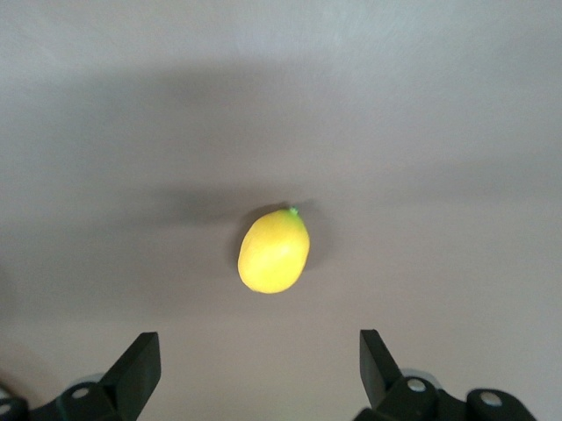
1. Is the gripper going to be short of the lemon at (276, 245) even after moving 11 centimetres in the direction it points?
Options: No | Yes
Yes
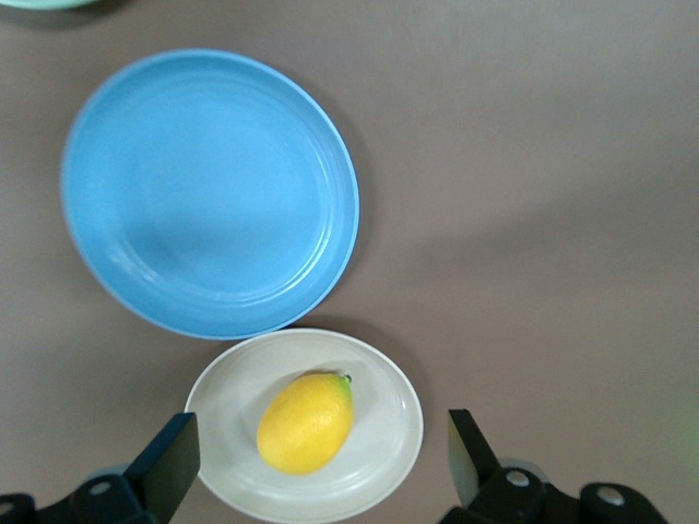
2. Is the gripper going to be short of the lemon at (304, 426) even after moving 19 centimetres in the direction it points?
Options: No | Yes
No
